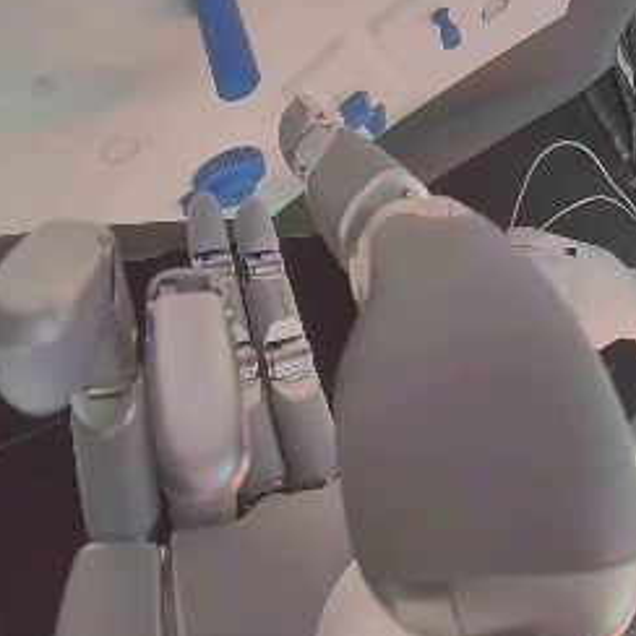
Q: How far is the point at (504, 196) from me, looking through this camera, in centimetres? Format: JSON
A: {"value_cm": 65.6}
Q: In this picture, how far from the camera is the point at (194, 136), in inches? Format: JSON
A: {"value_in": 8.4}
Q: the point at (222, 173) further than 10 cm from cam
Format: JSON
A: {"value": true}
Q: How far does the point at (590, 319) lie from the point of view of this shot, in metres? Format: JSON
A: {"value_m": 0.338}
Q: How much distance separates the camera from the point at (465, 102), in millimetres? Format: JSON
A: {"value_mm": 370}
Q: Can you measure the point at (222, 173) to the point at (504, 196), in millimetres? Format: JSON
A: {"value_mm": 624}
